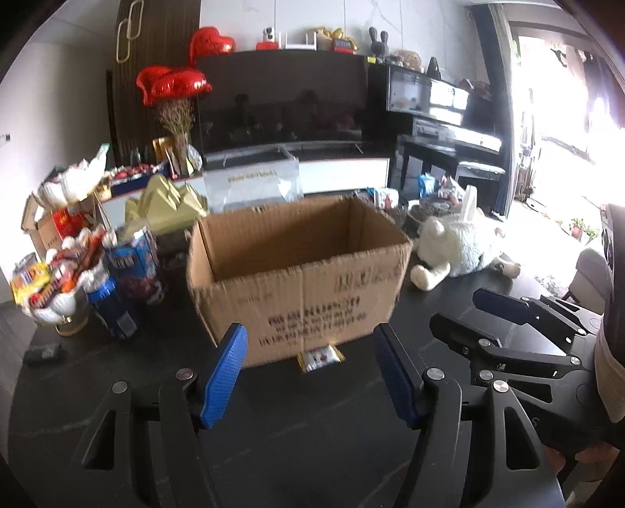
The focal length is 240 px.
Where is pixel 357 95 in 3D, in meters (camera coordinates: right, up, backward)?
(0.342, 1.221, -1.382)

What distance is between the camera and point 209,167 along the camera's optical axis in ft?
4.386

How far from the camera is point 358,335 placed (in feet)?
1.046

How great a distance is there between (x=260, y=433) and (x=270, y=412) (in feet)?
0.093

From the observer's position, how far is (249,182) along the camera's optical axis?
46.3 centimetres

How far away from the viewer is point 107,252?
286 mm

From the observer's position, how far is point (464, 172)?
1398mm

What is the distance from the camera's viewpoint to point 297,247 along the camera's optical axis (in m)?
0.373

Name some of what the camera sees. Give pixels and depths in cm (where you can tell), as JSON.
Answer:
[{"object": "open cardboard box", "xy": [296, 281], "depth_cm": 21.7}, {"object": "gold tin", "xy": [168, 206], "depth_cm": 40.8}, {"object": "clear bag", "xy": [254, 187]}, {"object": "gold-edged snack packet", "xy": [320, 358], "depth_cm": 29.2}]

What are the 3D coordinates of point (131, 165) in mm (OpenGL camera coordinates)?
(-1224, 686, -1212)

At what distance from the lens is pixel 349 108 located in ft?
4.720

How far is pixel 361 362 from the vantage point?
0.293 metres

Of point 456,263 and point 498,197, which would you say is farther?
point 498,197

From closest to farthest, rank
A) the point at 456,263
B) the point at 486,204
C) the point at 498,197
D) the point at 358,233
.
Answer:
the point at 358,233, the point at 456,263, the point at 498,197, the point at 486,204

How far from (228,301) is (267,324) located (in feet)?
0.179

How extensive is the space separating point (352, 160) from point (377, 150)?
0.365m

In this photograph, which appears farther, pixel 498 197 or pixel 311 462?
pixel 498 197

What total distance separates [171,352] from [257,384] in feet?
0.471
